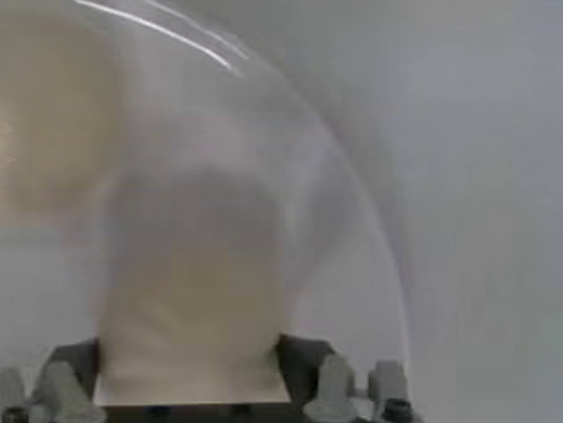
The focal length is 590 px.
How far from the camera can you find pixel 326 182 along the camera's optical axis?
258 mm

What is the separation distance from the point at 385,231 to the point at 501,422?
103 mm

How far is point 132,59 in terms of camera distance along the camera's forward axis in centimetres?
23.6

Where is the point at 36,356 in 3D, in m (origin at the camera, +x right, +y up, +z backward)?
(-0.099, -0.059, -0.225)

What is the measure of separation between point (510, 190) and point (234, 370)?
0.524 ft

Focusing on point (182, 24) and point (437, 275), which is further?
point (437, 275)

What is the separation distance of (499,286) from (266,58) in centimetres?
15.1

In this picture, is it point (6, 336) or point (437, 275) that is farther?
point (437, 275)

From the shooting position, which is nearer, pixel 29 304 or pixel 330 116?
pixel 29 304

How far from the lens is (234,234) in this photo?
0.823 feet

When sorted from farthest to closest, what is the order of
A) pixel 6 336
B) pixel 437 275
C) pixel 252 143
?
pixel 437 275 > pixel 252 143 > pixel 6 336

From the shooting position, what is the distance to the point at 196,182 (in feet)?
0.81

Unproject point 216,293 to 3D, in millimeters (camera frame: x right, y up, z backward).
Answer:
(-27, -33, -235)

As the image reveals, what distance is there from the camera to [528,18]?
0.31 meters

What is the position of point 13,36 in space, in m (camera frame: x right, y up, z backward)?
(-0.105, 0.069, -0.217)

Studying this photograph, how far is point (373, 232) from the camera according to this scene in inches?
10.36

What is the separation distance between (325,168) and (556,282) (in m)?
0.13

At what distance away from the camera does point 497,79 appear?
303 millimetres

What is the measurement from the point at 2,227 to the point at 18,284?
0.080 feet

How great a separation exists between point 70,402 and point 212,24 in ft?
0.59

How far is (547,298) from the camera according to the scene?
30.1 cm

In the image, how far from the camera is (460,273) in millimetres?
288

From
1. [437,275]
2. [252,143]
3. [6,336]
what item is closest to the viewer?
[6,336]
